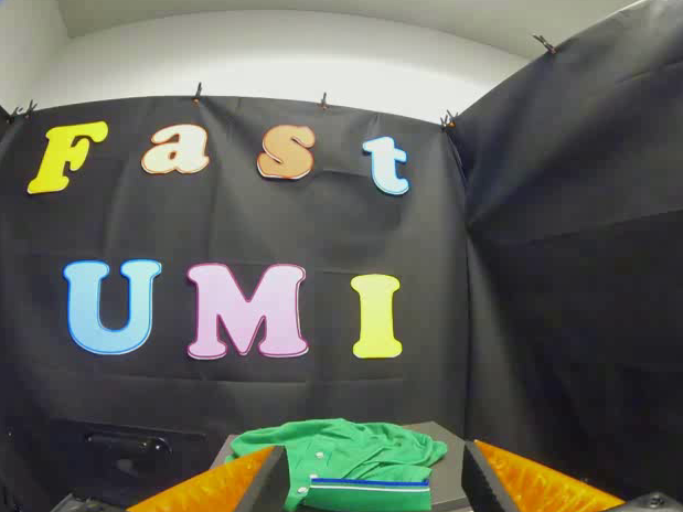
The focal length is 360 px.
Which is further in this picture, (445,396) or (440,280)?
(440,280)

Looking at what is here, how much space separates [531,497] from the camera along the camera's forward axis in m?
0.08

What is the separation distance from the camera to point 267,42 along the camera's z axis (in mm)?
1429

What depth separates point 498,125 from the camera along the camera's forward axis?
3.446 feet

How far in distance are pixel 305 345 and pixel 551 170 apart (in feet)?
2.91

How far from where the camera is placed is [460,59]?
5.956 feet

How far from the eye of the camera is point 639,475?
1.288 ft

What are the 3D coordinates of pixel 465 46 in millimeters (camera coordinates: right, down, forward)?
(747, -1624, 1909)

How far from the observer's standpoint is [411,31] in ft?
5.93

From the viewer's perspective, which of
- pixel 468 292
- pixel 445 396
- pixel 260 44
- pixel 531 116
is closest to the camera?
pixel 531 116

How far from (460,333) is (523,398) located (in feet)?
1.15

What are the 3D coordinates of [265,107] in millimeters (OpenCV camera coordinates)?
(-303, -664, 1277)

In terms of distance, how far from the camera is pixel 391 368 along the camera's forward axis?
1061mm

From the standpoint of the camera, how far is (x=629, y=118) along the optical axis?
0.53m

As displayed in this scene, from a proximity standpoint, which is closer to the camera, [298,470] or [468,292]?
[298,470]

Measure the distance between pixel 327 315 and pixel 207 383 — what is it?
1.393 ft

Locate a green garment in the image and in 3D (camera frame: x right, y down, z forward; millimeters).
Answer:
[351, 460], at (6, 261, 345)

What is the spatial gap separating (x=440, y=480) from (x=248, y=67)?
1.68m
